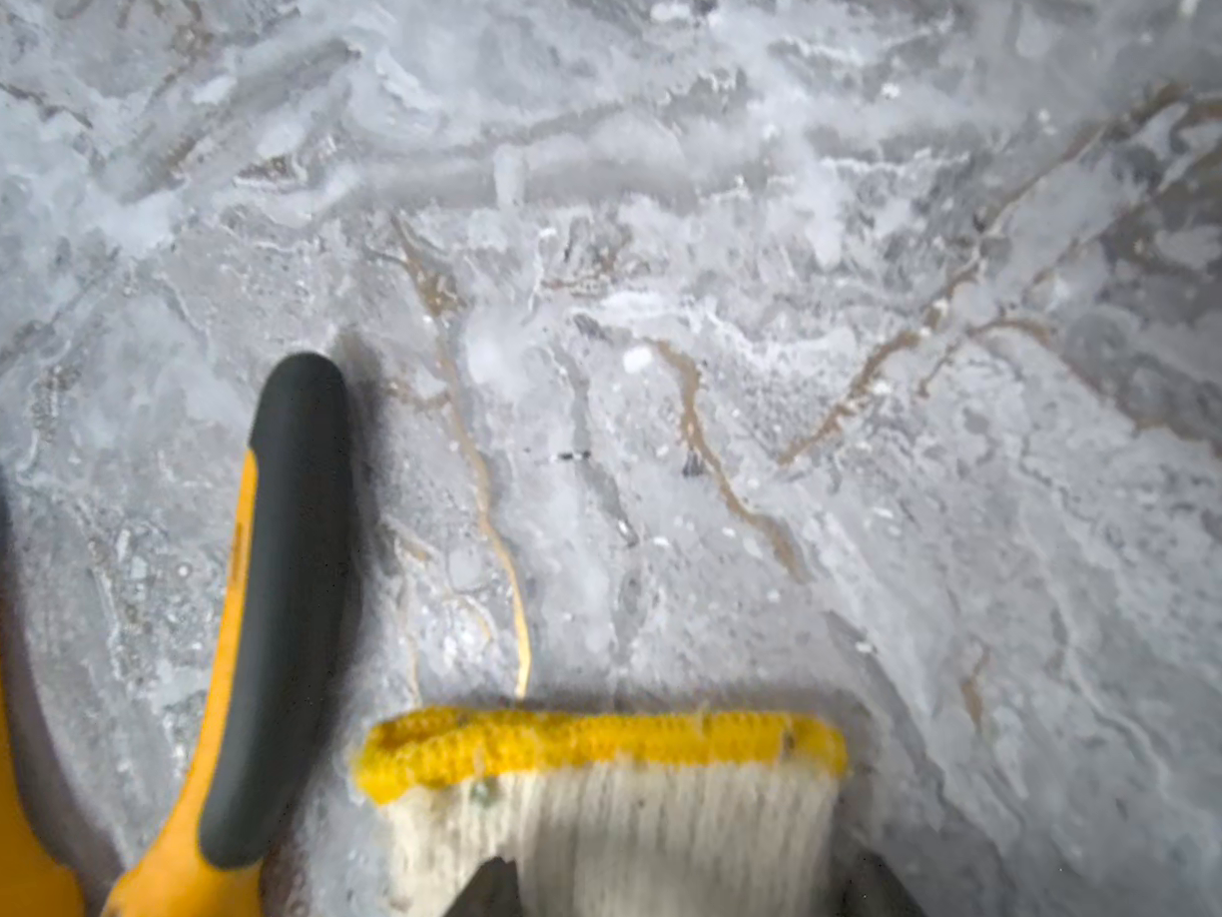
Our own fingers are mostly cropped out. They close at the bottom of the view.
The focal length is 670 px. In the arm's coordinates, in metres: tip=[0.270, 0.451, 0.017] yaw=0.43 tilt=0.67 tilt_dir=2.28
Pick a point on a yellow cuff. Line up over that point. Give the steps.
Yellow cuff: at (601, 738)
Spot straight below the gripper: (688, 898)
Error right in the image ~ -0.012 m
Error up in the image ~ 0.021 m
Image right, in the arm's axes = (cos(yaw), sin(yaw)) = (cos(0.43), sin(0.43)) = (0.909, 0.417)
Image up, in the arm's axes = (-sin(yaw), cos(yaw)) = (-0.417, 0.909)
Move = error right * image right + error up * image up = -0.012 * (0.909, 0.417) + 0.021 * (-0.417, 0.909) = (-0.020, 0.014) m
Goal = tip + move = (0.270, 0.451) + (-0.020, 0.014) = (0.250, 0.465) m
Distance to move = sqrt((-0.020)**2 + 0.014**2) = 0.024 m
Lined up before moving (within 0.02 m)? 0.024 >= 0.02, so no
